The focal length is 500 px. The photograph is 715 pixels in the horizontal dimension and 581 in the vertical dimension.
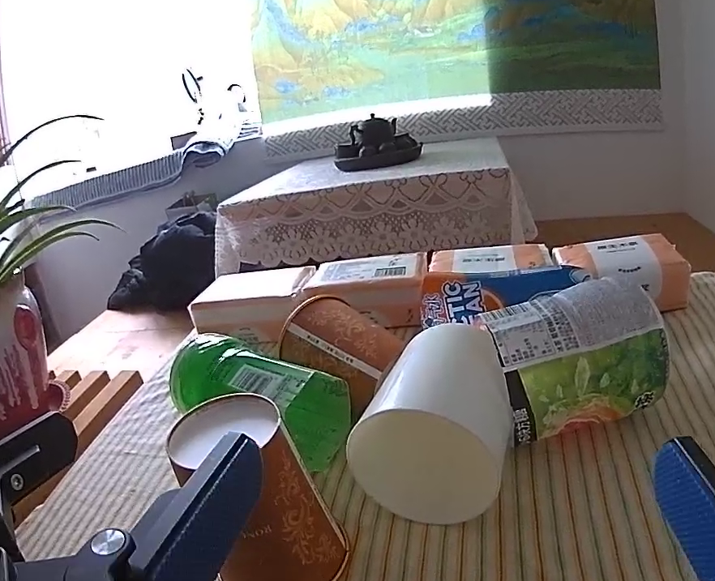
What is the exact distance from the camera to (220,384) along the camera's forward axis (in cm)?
29.8

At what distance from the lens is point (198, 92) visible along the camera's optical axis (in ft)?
8.196

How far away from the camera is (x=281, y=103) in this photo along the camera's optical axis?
5.819 feet

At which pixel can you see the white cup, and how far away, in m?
(438,433), 0.208 m

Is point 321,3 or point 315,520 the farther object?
point 321,3

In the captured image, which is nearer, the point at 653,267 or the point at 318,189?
the point at 653,267

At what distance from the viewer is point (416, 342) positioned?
28.0 cm

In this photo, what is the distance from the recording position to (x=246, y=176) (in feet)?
6.204

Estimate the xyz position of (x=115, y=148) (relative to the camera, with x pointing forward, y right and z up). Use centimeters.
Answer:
(265.3, -147.7, 82.3)

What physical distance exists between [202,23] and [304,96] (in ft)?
3.039

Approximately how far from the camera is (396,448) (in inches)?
8.65

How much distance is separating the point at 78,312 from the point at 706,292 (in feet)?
8.996

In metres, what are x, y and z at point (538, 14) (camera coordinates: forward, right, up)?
(1.443, 0.578, 0.960)

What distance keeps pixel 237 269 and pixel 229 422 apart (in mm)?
1084

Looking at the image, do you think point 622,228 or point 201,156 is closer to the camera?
point 622,228

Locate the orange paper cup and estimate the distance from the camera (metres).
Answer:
[284,538], 0.193 metres

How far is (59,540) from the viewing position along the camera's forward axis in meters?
0.252

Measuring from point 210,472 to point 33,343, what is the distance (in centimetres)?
40.2

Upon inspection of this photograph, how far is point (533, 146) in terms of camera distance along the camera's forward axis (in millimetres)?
1631
